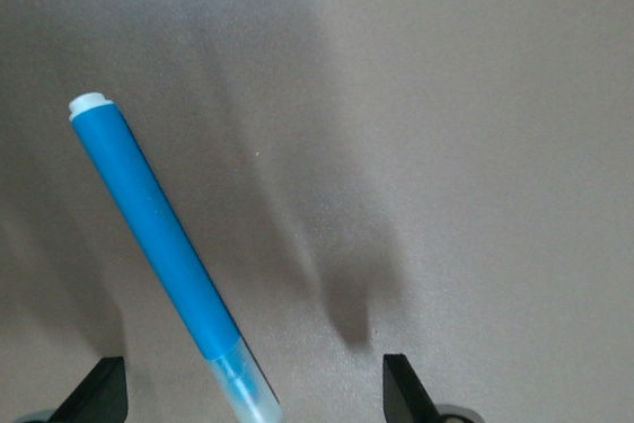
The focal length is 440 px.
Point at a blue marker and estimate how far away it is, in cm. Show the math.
Position in the image: (104, 133)
Opposite edges: (157, 276), (195, 255)
Size in the image = sqrt((195 - 157)^2 + (276 - 255)^2) = 43 px
True size: about 1.5 cm
Depth = focal length * true size / size in the image = 440 * 1.5 / 43 = 15.3 cm
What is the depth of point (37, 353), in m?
0.16
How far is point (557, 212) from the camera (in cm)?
16.2
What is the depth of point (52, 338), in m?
0.16
